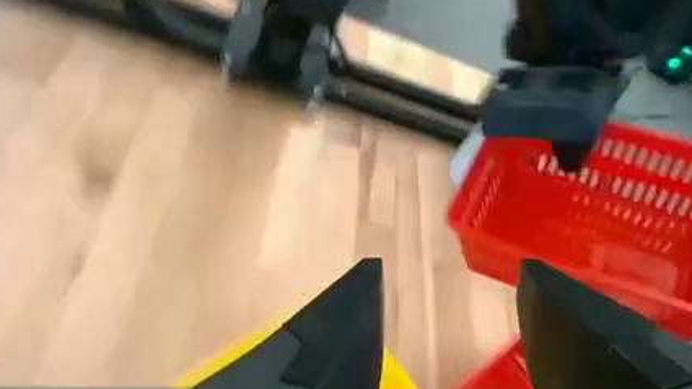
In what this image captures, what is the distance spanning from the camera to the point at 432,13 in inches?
102.99

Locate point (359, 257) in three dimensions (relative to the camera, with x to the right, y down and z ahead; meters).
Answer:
(0.015, 0.067, 0.559)

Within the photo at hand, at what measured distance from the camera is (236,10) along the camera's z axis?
2.212 feet

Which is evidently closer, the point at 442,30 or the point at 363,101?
the point at 363,101

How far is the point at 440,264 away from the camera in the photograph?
596mm

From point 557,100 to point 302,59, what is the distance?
447 millimetres

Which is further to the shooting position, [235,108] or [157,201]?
[235,108]

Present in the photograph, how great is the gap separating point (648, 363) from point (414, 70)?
767 millimetres

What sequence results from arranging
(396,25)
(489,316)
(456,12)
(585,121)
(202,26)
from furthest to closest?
(456,12) → (396,25) → (202,26) → (489,316) → (585,121)

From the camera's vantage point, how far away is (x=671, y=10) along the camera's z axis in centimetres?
25.2

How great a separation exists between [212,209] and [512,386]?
35.3 centimetres

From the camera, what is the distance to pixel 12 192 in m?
0.471

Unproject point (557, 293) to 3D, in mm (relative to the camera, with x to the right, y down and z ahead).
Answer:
(36, 17, 87)

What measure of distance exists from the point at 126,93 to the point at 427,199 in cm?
35.7

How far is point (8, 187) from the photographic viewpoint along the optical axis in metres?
0.471

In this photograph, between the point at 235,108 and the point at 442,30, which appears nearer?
the point at 235,108

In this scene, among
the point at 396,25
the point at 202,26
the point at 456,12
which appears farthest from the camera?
the point at 456,12

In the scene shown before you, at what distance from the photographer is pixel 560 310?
0.081m

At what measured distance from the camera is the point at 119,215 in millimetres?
493

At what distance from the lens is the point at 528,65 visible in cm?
28.6

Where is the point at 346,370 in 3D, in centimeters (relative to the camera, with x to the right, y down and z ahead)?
(0.0, 2.5, 7.4)

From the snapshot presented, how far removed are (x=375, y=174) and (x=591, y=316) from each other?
564 millimetres

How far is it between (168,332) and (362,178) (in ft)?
0.923
